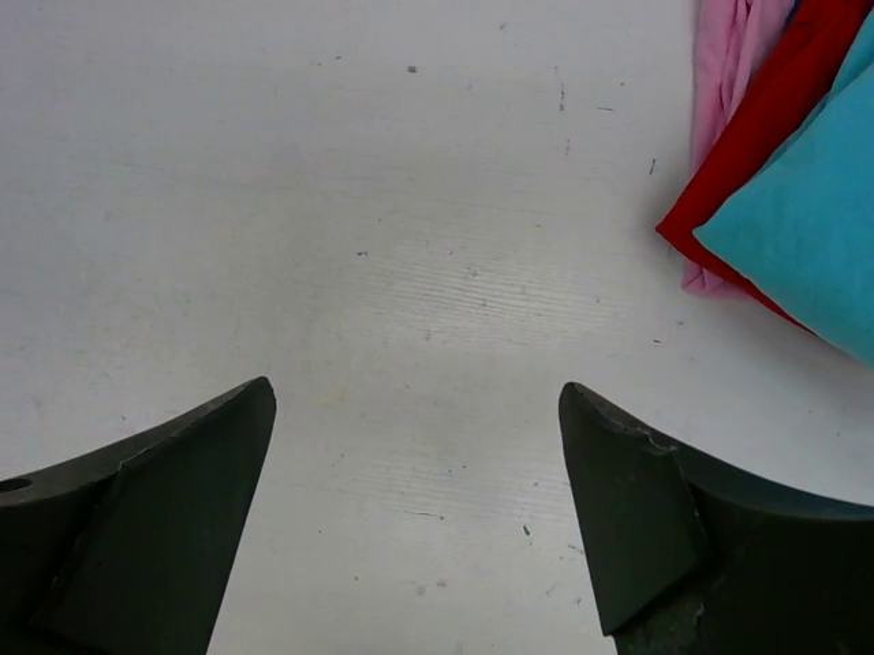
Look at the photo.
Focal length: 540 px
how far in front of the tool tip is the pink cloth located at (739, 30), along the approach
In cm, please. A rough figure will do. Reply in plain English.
31 centimetres or so.
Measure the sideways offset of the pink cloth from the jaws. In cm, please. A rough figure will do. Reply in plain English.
That's 21 centimetres right.
